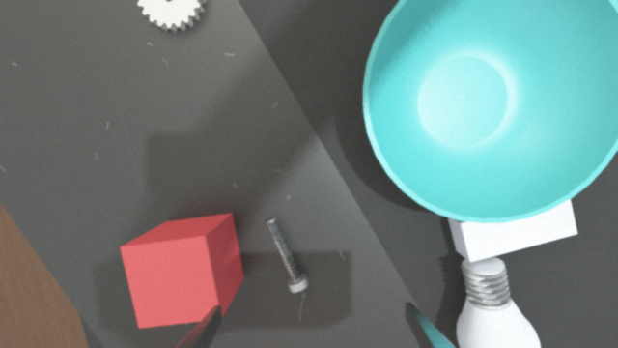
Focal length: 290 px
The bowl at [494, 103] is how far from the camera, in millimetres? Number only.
198
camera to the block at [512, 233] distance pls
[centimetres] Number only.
19.1
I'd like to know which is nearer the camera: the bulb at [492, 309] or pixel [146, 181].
bulb at [492, 309]
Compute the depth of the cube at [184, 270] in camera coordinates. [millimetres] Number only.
170
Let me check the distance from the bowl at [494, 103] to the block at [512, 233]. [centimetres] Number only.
8.9
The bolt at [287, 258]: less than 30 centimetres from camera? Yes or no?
Yes.
